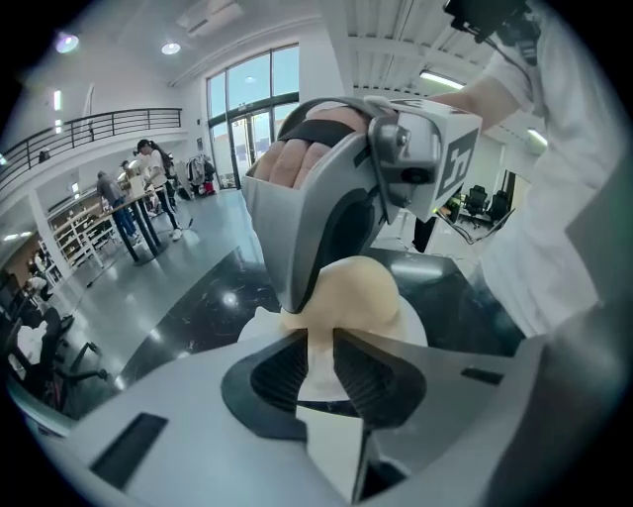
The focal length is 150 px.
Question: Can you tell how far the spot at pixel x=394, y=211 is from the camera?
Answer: 13.8 centimetres

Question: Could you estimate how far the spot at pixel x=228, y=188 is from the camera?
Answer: 466.6 centimetres

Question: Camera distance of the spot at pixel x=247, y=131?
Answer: 342.5 centimetres

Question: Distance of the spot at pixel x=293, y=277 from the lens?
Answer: 10.1 centimetres

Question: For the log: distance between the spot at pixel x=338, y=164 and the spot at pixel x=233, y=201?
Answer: 436.6 centimetres

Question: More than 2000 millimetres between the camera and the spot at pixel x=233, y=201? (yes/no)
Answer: yes

